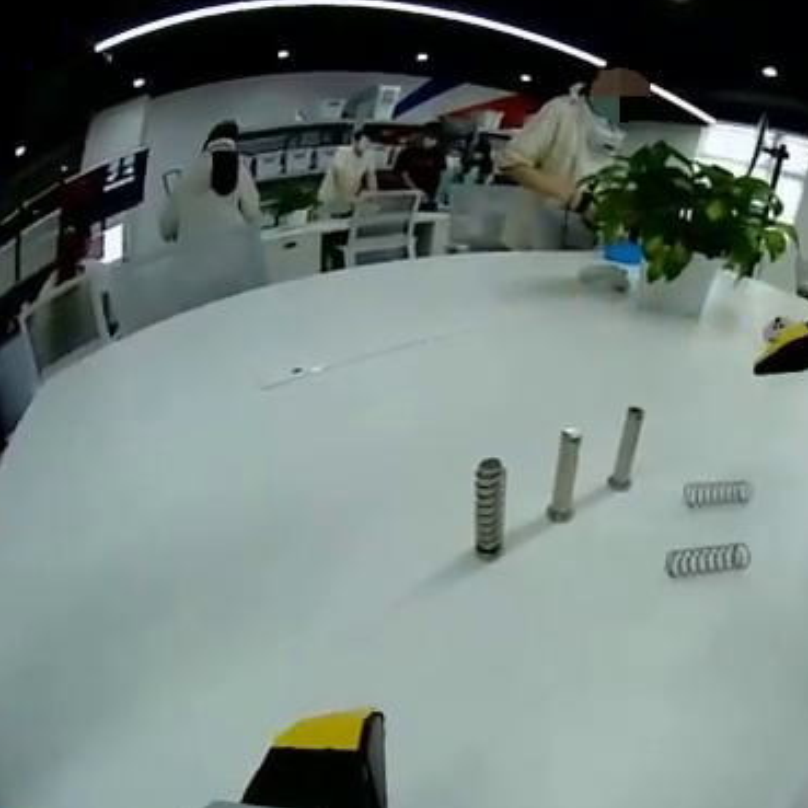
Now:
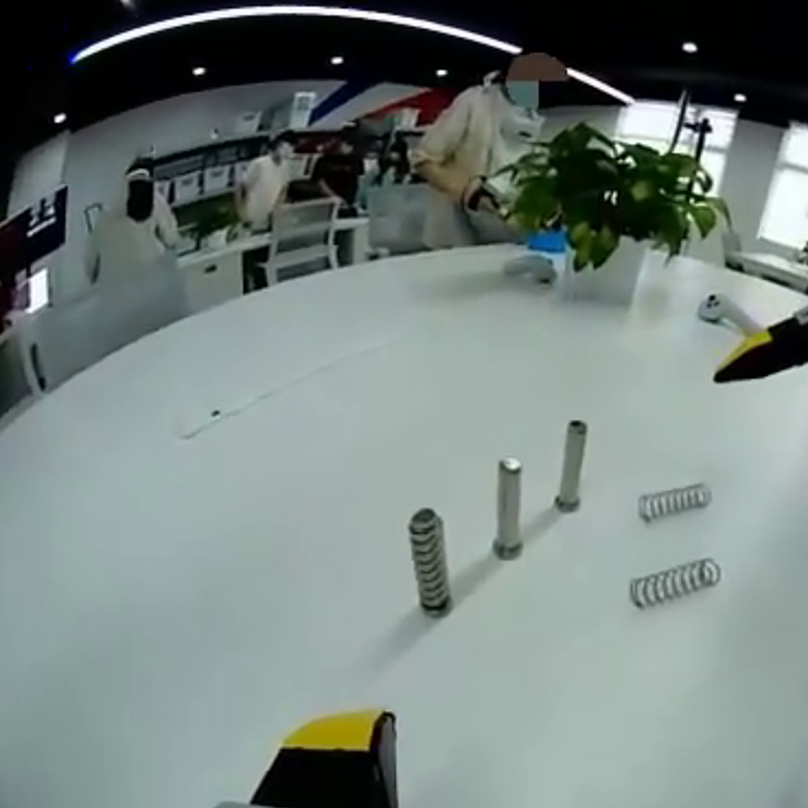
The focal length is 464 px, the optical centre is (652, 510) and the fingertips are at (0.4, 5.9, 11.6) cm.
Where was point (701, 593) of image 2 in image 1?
[732, 574]
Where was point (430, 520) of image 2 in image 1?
[495, 468]
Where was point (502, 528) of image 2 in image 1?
[557, 494]
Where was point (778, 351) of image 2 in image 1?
out of view
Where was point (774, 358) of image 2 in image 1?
out of view
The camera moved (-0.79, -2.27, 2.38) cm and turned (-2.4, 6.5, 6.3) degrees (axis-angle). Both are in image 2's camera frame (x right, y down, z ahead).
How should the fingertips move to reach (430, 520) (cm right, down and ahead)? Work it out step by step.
In image 1: (495, 468)
Lens distortion: large, but it has little effect on this depth
Without the rotation = (495, 468) rotated by (2.4, -6.5, -6.3) degrees = (428, 467)
Parallax in y = 467 - 520 = -53 px
Pixels from centre = 467 - 510 = -43 px
Depth = (focal length * move down - pixels from centre * move ahead) / parallax = (464 * (-2.27) - (-43) * 2.38) / (-53) = (-1053.28 - (-102.34)) / (-53) = -950.94 / (-53) = 17.9 cm
Right of the camera: about -9.3 cm
Down from the camera: about 0.4 cm
Offset = (right, down, depth) - fingertips = (-9.3, 0.4, 17.9) - (0.4, 5.9, 11.6) = (-9.7, -5.5, 6.3) cm
Between the fingers? no
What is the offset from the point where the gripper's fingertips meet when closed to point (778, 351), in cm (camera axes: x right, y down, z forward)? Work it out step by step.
In image 1: out of view, so can't triangulate
Depth by eye: about 28.2 cm
Right of the camera: about 8.2 cm
Down from the camera: about -10.3 cm
Offset = (right, down, depth) - fingertips = (8.2, -10.3, 28.2) - (0.4, 5.9, 11.6) = (7.8, -16.2, 16.6) cm
Between the fingers? no
